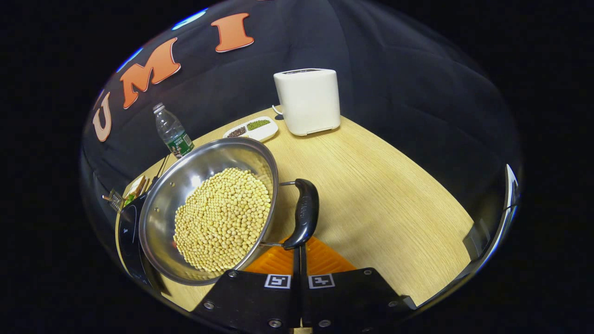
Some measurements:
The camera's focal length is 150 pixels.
What distance separates point (230, 249) from the light wooden table near (381, 195), in centimetres? Format: JSON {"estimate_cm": 21.2}
Out of the light wooden table near (381, 195) and the white toaster near (308, 99), which one is the farther away? Format: JSON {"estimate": "white toaster"}
is the camera less than 23 centimeters away from point (230, 249)
Format: JSON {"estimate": true}
